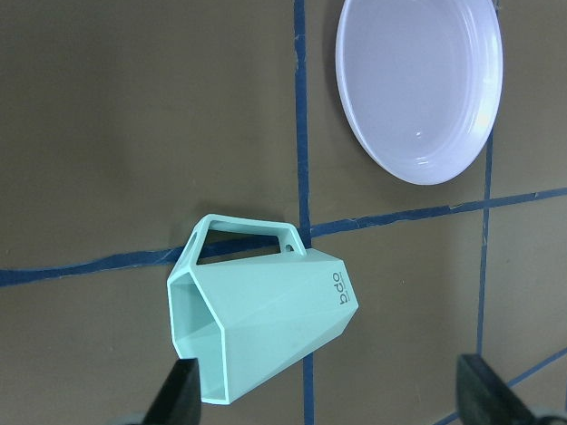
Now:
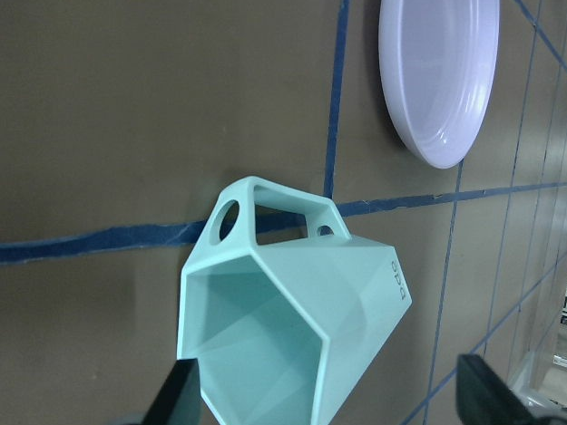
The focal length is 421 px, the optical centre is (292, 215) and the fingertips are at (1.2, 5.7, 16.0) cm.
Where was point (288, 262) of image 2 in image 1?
[219, 276]
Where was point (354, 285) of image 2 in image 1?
[274, 293]
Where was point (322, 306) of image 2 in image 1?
[231, 307]
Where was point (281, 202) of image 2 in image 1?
[245, 229]
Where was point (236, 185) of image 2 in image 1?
[201, 220]
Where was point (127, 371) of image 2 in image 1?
[134, 347]
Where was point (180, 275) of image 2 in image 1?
[166, 284]
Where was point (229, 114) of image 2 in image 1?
[197, 170]
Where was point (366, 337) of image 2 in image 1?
[279, 331]
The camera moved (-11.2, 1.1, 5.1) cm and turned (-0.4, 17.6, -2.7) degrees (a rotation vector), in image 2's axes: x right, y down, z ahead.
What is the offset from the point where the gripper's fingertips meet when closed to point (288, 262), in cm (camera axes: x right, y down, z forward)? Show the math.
In image 1: (219, 276)
Lens distortion: small
With the camera's turn undone = (219, 276) rotated by (0.4, -17.6, 2.7) degrees = (70, 272)
Shift in x = 70 − 288 = -218 px
Pixels from centre = 70 − 292 = -222 px
Depth = (focal length × move right − pixels from centre × move ahead) ÷ shift = (421 × (-11.2) − (-222) × 5.1) ÷ (-218) = (-4715.2 − (-1132.2)) ÷ (-218) = -3583 ÷ (-218) = 16.4 cm
Right of the camera = (x − centre x) × depth ÷ focal length = (288 − 292) × 16.4 ÷ 421 = -0.2 cm
Down from the camera = (y − centre y) × depth ÷ focal length = (262 − 215) × 16.4 ÷ 421 = 1.8 cm
Offset = (right, down, depth) − fingertips = (-0.2, 1.8, 16.4) − (1.2, 5.7, 16.0) = (-1.4, -3.9, 0.4) cm
Between the fingers? no
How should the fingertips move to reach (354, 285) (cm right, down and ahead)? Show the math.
In image 1: (274, 293)
Lens distortion: small
With the camera's turn undone = (274, 293) rotated by (0.4, -17.6, 2.7) degrees = (135, 291)
Shift in x = 135 − 354 = -219 px
Pixels from centre = 135 − 292 = -157 px
Depth = (focal length × move right − pixels from centre × move ahead) ÷ shift = (421 × (-11.2) − (-157) × 5.1) ÷ (-219) = (-4715.2 − (-800.7)) ÷ (-219) = -3914.5 ÷ (-219) = 17.9 cm
Right of the camera = (x − centre x) × depth ÷ focal length = (354 − 292) × 17.9 ÷ 421 = 2.6 cm
Down from the camera = (y − centre y) × depth ÷ focal length = (285 − 215) × 17.9 ÷ 421 = 3.0 cm
Offset = (right, down, depth) − fingertips = (2.6, 3.0, 17.9) − (1.2, 5.7, 16.0) = (1.4, -2.7, 1.9) cm
Between the fingers? no
